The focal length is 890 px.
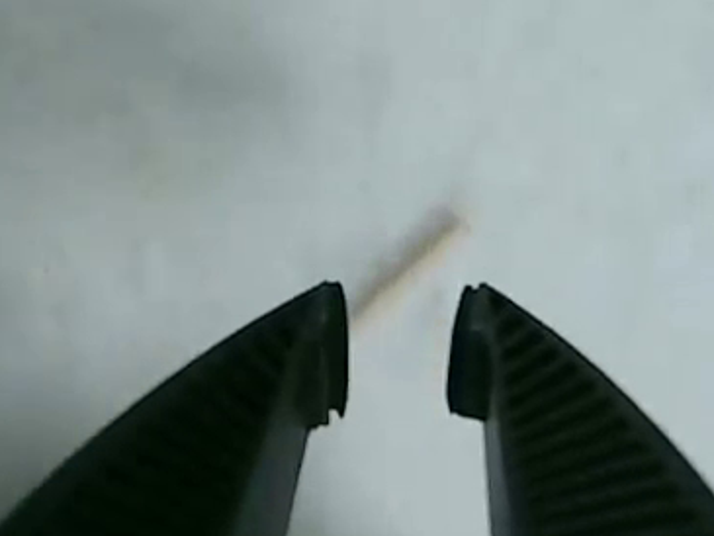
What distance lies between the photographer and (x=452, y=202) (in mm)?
185

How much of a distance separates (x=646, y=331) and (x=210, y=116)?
10.4 centimetres

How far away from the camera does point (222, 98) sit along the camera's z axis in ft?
0.589

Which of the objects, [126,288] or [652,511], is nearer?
[652,511]

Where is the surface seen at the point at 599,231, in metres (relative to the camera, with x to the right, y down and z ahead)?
(0.051, -0.008, 0.185)

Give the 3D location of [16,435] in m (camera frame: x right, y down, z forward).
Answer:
(-0.078, 0.038, 0.210)

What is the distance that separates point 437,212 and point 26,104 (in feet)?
0.288

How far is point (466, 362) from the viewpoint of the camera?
0.408 ft

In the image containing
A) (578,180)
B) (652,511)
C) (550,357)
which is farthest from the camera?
(578,180)

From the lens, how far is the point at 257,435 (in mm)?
106

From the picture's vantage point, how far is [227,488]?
98mm

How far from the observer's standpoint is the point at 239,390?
11.5 centimetres

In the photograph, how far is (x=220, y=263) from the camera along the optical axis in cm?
19.3

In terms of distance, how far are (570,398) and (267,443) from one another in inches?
1.44

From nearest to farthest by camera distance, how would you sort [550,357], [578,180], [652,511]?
[652,511] → [550,357] → [578,180]

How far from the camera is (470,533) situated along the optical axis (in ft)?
0.700

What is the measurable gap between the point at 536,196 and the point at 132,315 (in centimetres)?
9.2

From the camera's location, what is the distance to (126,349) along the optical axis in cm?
20.1

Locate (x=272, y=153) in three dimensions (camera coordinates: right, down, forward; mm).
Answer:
(-17, -24, 183)

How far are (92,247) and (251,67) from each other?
2.09 inches

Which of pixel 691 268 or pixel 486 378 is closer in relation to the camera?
pixel 486 378

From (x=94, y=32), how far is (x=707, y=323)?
0.141 metres

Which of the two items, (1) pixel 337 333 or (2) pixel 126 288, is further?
(2) pixel 126 288
